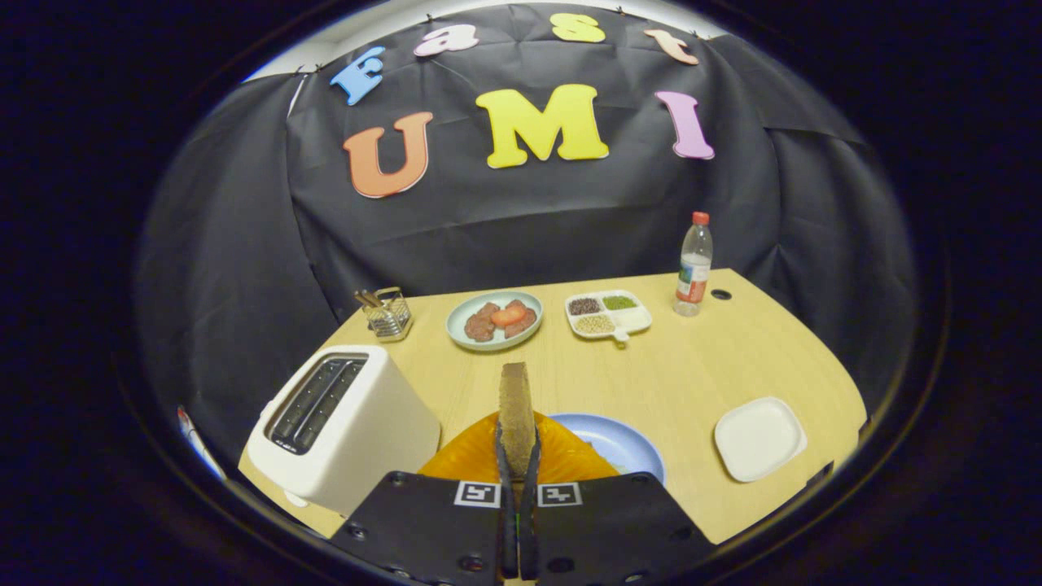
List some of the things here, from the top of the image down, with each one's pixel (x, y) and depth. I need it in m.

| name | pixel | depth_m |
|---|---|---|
| yellow letter | [568, 111] | 0.569 |
| orange letter | [367, 177] | 0.638 |
| clear plastic bottle | [696, 252] | 0.409 |
| red tomato slice | [502, 318] | 0.518 |
| white divided tray | [625, 321] | 0.472 |
| metal wire basket | [393, 321] | 0.502 |
| brown meat patty | [479, 327] | 0.514 |
| blue plate | [627, 449] | 0.228 |

